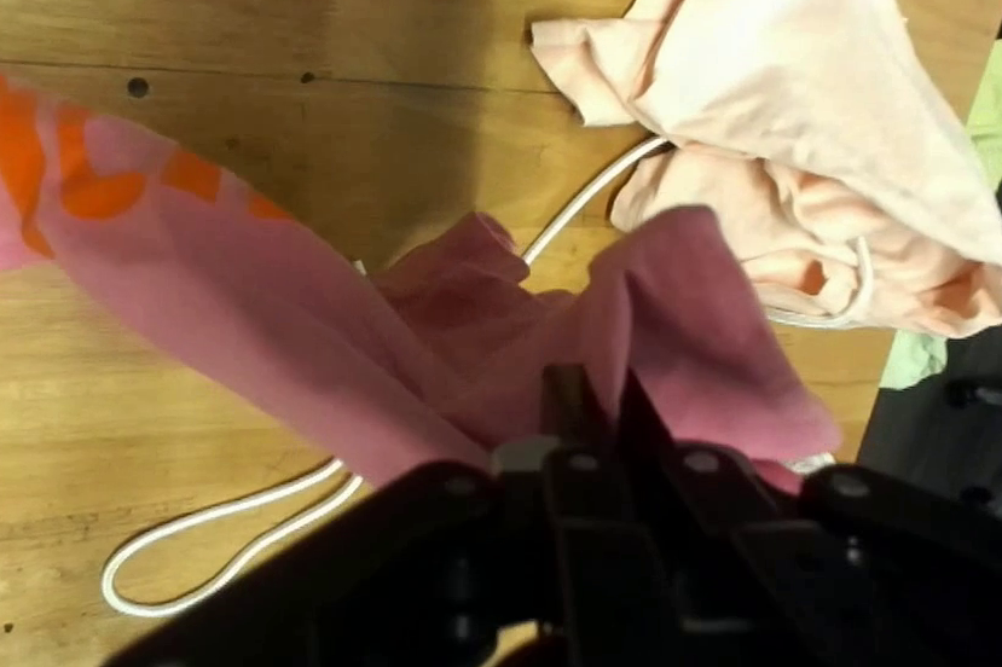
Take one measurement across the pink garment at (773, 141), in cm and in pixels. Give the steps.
Real size ≈ 17.8 cm
Opposite edges: (615, 222), (921, 67)
Apparent size = √((921 - 615)² + (222 - 67)²) = 343 px
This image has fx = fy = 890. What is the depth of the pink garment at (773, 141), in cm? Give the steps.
Distance = focal length · real size / apparent size = 890 · 17.8 / 343 = 46.2 cm
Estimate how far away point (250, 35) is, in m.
0.41
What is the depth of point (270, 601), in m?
0.10
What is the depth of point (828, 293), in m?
0.48
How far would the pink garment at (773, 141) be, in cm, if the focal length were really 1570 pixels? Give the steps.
Distance = focal length · real size / apparent size = 1570 · 17.8 / 343 = 81.5 cm
